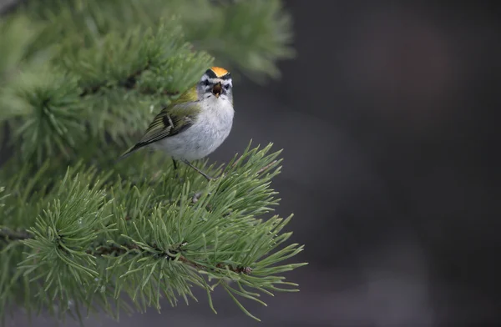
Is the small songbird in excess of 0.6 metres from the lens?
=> Nope
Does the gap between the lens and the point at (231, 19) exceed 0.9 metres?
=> Nope
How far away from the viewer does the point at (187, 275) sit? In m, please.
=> 0.379 metres
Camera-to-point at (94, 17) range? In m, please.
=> 0.500 metres
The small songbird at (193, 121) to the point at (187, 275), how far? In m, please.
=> 0.148 metres
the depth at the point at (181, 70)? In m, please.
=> 0.437 metres
